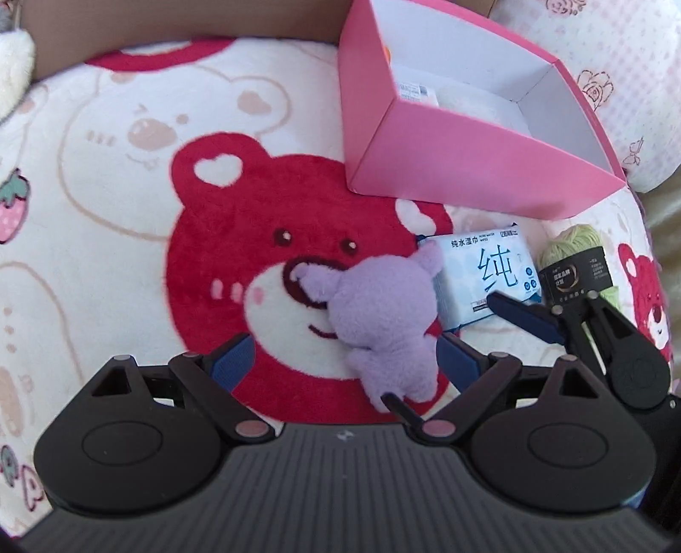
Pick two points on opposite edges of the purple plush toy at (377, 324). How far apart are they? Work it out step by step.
Physical size ≈ 8.8 cm
Edges: (366, 259), (389, 391)
Size in the image = √((389 − 366)² + (391 − 259)²) = 134 px
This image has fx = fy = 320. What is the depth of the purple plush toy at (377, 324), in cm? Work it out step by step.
Depth = focal length × physical size ÷ size in the image = 320 × 8.8 ÷ 134 = 21.0 cm
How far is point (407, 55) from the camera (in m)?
0.32
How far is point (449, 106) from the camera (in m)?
0.29
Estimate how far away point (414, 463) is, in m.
0.05
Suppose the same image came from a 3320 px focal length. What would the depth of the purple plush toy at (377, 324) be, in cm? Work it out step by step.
Depth = focal length × physical size ÷ size in the image = 3320 × 8.8 ÷ 134 = 218.0 cm
